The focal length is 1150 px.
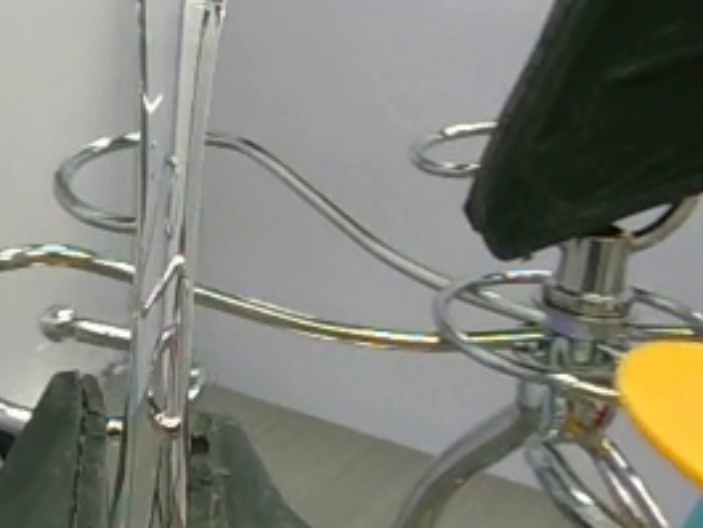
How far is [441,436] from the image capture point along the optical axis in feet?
2.98

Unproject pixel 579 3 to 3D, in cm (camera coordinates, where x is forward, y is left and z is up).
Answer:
(20.1, -3.7, 4.4)

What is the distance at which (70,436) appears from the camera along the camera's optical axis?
0.399 ft

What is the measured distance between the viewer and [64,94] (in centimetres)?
87.2

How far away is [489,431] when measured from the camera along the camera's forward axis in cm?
24.2

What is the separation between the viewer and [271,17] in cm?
91.6

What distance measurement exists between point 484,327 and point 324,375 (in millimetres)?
729

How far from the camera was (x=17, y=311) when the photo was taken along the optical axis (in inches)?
34.11

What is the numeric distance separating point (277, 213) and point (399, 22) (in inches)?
7.32

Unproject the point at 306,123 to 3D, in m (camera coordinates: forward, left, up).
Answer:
(0.923, 0.039, 0.112)

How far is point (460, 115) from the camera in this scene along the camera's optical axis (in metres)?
0.87

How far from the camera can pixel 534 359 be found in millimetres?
225

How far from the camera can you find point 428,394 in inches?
35.84

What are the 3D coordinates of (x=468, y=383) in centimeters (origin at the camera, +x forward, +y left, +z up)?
(89.4, -8.5, -9.1)
